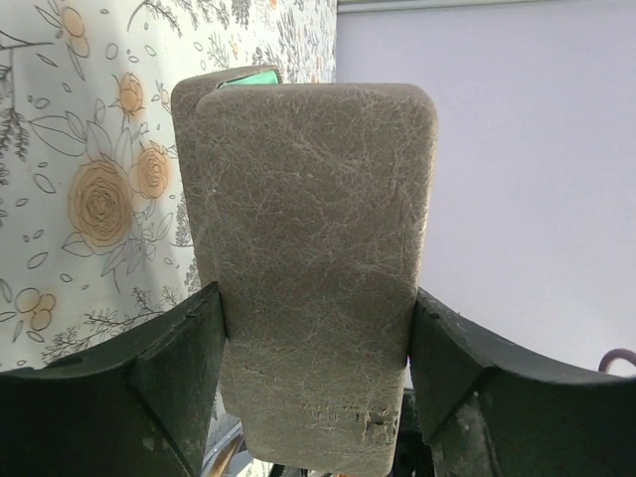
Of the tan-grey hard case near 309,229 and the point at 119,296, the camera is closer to the tan-grey hard case near 309,229.
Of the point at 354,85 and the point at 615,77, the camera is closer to the point at 354,85.
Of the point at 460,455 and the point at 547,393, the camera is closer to the point at 547,393.
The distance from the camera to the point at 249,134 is 10.2 centimetres.
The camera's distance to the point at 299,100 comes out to 9.7 centimetres.
